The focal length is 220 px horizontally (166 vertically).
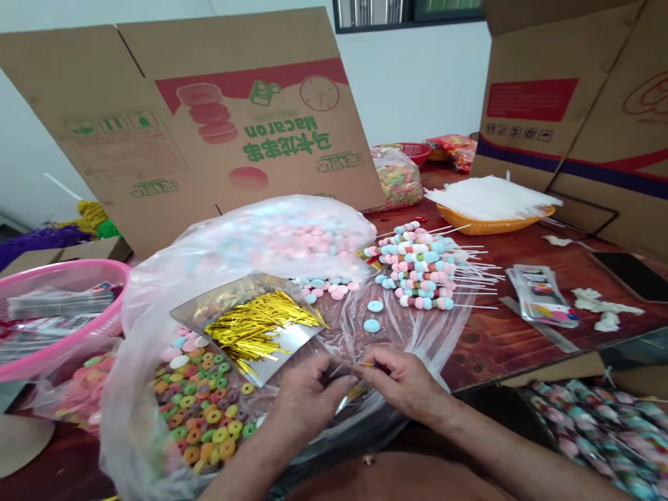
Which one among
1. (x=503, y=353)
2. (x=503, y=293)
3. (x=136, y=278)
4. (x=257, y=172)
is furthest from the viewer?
(x=257, y=172)

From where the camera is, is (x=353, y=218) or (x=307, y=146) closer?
(x=353, y=218)

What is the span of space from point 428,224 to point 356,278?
0.357 m

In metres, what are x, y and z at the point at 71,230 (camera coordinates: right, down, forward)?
(-2.041, -0.208, 1.785)

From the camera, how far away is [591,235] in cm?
54.5

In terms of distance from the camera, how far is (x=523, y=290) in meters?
0.390

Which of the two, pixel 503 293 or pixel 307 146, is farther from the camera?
pixel 307 146

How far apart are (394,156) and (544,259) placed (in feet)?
2.048

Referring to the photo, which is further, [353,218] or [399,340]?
[353,218]

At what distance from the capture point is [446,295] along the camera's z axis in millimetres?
410

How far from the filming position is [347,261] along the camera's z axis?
0.482 m

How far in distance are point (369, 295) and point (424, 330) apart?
0.128 metres

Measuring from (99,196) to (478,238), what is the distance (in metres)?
0.951

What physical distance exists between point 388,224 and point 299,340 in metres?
0.475

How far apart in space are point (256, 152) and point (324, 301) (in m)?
0.529

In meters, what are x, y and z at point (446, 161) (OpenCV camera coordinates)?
(0.569, -0.588, 1.108)

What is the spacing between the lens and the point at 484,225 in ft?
1.706

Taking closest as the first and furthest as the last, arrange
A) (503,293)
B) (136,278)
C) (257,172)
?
(136,278) < (503,293) < (257,172)

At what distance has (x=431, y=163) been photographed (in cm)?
109.2

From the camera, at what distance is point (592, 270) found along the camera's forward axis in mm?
444

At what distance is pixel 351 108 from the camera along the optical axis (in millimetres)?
605

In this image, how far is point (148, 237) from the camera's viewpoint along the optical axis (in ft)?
2.021

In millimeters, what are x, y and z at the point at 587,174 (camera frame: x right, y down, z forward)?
(567, -226, 480)
